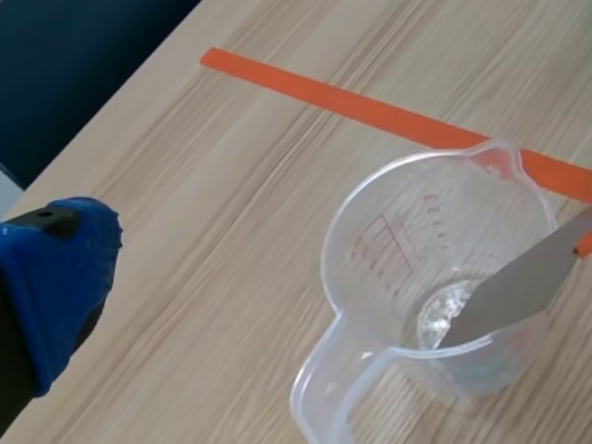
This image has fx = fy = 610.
Camera distance of the plate @ 522,281? Report lengths in inches.

The depth is 8.3 inches.

depth of the point at 121,112
Report lengths in inches.

The camera is 21.3 inches from the point at 121,112.

Please report the distance between the lens and the point at 521,196. Report lengths in inches.

9.7 inches.

What is the direct line distance between the plate @ 522,281 and the point at 165,199? Report lengths in inches.

12.0 inches or so.

